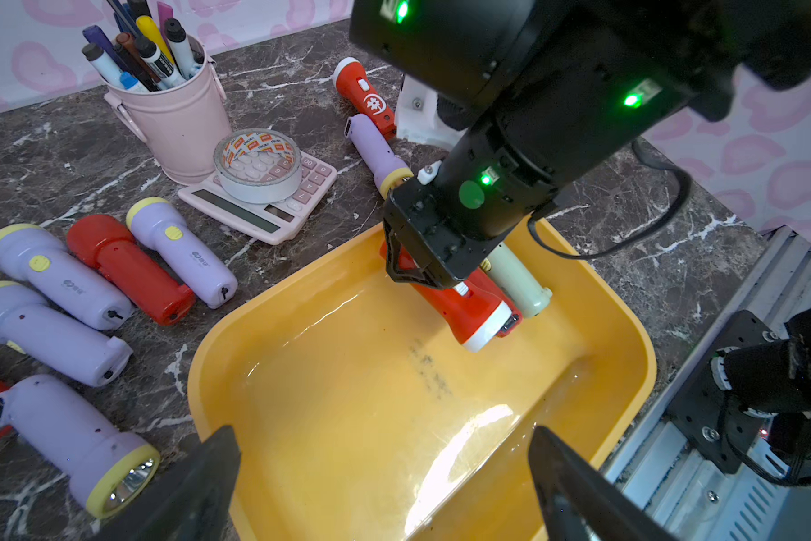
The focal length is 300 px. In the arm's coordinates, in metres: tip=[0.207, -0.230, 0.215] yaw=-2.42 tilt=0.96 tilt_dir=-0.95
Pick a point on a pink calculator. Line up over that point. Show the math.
Pink calculator: pixel (259, 215)
Going straight down, the gripper lands at: (352, 440)
Gap right in the image ≈ -0.110 m
Gap up in the image ≈ 0.198 m
Image right, in the arm's axes = (cos(yaw), sin(yaw)) = (cos(-2.42), sin(-2.42)) = (-0.751, -0.661)
Image up, in the arm's axes = (-sin(yaw), cos(yaw)) = (0.661, -0.751)
Move = gap right × image right + gap up × image up = -0.110 × (-0.751, -0.661) + 0.198 × (0.661, -0.751) = (0.213, -0.076) m
Goal = tip + move = (0.207, -0.230) + (0.213, -0.076) = (0.420, -0.306) m
Distance to move = √(0.213² + (-0.076)²) = 0.226 m
Lined up before the move (within 0.02 m)? 0.226 ≥ 0.02, so no
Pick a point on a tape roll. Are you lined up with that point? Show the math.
Tape roll: pixel (259, 165)
Going straight down, the gripper lands at: (352, 440)
Gap right in the image ≈ -0.126 m
Gap up in the image ≈ 0.272 m
Image right, in the arm's axes = (cos(yaw), sin(yaw)) = (cos(-2.42), sin(-2.42)) = (-0.751, -0.661)
Image up, in the arm's axes = (-sin(yaw), cos(yaw)) = (0.661, -0.751)
Move = gap right × image right + gap up × image up = -0.126 × (-0.751, -0.661) + 0.272 × (0.661, -0.751) = (0.274, -0.121) m
Goal = tip + move = (0.207, -0.230) + (0.274, -0.121) = (0.481, -0.351) m
Distance to move = √(0.274² + (-0.121)²) = 0.300 m
Lined up (within 0.02 m)? 0.300 ≥ 0.02, so no
